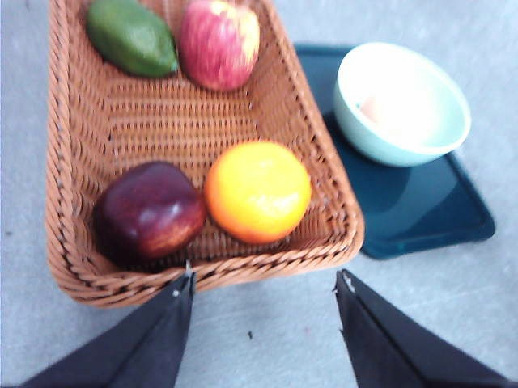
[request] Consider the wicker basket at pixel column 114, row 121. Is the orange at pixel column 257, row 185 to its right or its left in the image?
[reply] Right.
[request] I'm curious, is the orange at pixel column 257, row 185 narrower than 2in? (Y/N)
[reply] N.
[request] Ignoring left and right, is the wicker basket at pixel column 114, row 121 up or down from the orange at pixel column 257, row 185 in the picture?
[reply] Up.
